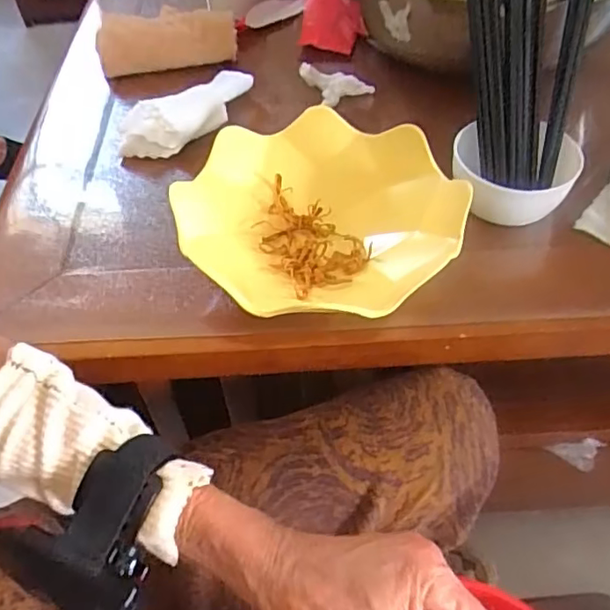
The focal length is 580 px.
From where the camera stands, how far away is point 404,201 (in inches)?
17.29

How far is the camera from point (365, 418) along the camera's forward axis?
39.8cm

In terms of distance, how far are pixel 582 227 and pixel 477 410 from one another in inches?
6.84

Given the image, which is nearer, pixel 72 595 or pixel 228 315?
pixel 72 595

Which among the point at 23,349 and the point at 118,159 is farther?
the point at 118,159

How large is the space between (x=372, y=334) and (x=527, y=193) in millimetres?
160

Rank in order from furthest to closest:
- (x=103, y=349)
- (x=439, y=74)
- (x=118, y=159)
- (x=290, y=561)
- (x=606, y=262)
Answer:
(x=439, y=74)
(x=118, y=159)
(x=606, y=262)
(x=103, y=349)
(x=290, y=561)

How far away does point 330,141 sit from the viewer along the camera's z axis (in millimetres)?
470

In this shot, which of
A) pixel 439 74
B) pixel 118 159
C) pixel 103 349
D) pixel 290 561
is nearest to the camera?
pixel 290 561

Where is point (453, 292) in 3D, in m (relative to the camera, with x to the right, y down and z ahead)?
(0.112, -0.010, 0.437)

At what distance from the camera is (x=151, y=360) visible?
399mm

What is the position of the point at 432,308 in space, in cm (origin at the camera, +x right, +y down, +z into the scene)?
(9.3, 0.3, 42.6)

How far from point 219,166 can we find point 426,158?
6.44 inches

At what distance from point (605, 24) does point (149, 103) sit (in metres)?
0.46

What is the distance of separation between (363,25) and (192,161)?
26.1 centimetres

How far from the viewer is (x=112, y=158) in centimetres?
52.6

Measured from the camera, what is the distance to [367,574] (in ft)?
0.86

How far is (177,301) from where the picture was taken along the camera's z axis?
42.4 cm

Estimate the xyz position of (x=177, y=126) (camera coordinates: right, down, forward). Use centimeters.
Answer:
(-11.7, -16.5, 52.2)

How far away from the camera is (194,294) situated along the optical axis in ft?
1.39

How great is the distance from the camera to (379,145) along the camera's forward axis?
1.523 feet
